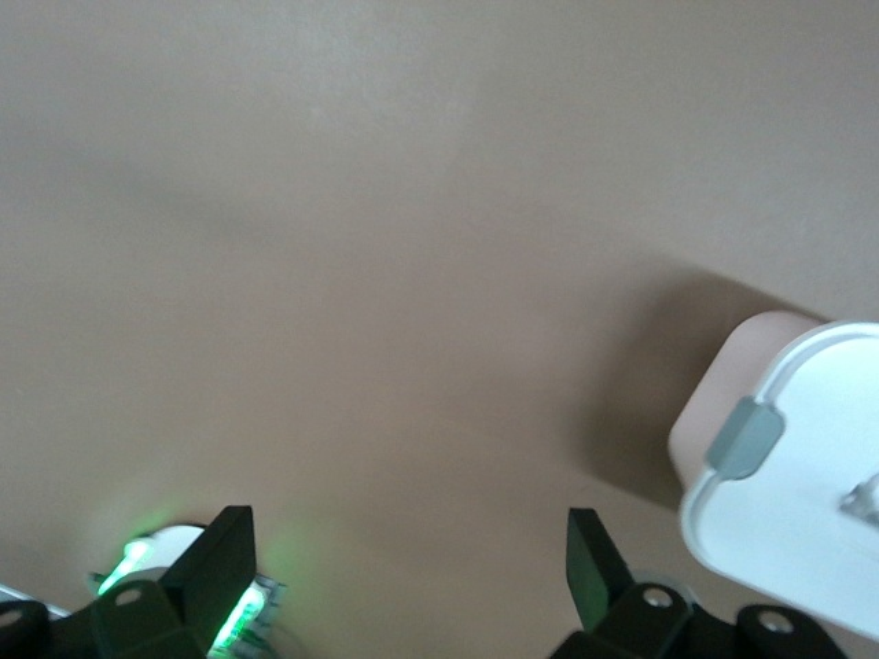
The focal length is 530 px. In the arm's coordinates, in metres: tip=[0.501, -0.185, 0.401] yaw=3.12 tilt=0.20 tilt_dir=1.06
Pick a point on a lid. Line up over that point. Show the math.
Lid: at (779, 515)
Spot straight below the gripper: (471, 291)
Offset right in the image ≈ 0.256 m
Offset up in the image ≈ -0.156 m
Image right, in the arm's axes = (cos(yaw), sin(yaw)) = (cos(3.12), sin(3.12)) = (-1.000, 0.022)
Image up, in the arm's axes = (-sin(yaw), cos(yaw)) = (-0.022, -1.000)
Move = offset right × image right + offset up × image up = 0.256 × (-1.000, 0.022) + (-0.156) × (-0.022, -1.000) = (-0.253, 0.162) m
Target = tip + move = (0.501, -0.185) + (-0.253, 0.162) = (0.248, -0.023) m
Length of the move = √((-0.253)² + 0.162²) = 0.300 m
Already lined up (within 0.02 m)? 0.300 ≥ 0.02, so no
